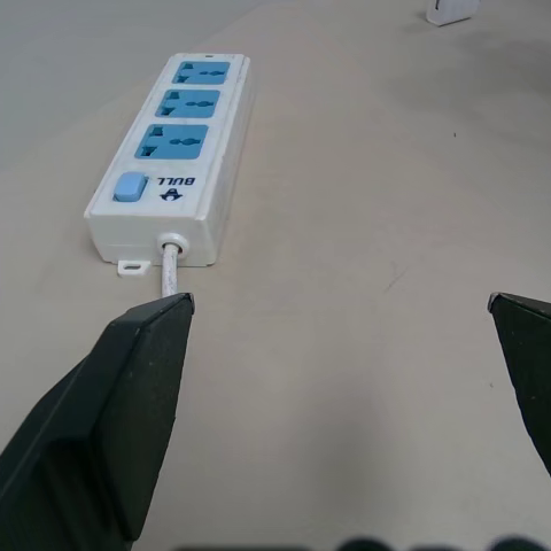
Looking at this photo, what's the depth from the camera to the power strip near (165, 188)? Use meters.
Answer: From where the picture was taken, the power strip near (165, 188) is about 0.213 meters away.
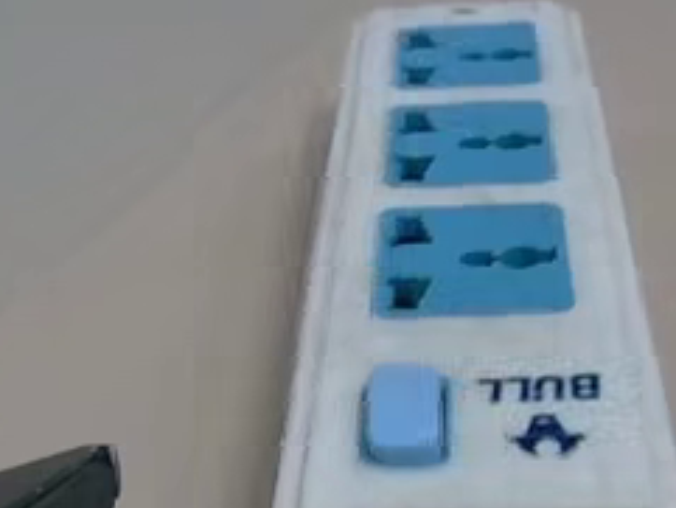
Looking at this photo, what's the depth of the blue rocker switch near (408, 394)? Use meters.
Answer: From where the picture was taken, the blue rocker switch near (408, 394) is about 0.162 meters away.
